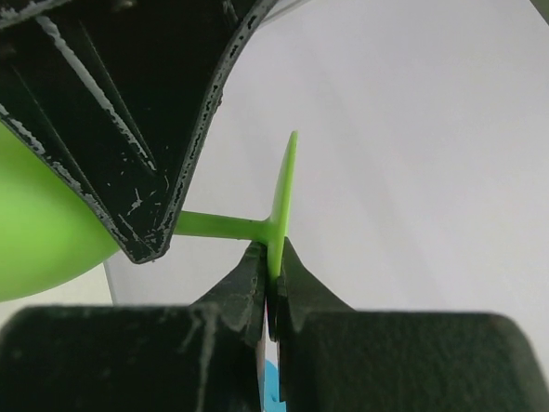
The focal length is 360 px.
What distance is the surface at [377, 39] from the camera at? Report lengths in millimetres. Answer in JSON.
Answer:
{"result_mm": 691}
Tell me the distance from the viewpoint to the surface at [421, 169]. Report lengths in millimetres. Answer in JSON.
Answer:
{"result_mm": 625}
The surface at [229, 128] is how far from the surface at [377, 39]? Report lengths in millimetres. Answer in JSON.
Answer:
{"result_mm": 337}
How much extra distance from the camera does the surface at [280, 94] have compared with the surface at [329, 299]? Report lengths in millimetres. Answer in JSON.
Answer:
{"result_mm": 638}
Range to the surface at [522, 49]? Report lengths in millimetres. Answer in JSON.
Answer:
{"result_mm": 617}
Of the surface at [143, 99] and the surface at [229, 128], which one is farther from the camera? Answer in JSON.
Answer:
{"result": "surface at [229, 128]"}
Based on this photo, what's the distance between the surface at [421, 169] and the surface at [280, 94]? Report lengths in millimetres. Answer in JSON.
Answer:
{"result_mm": 308}
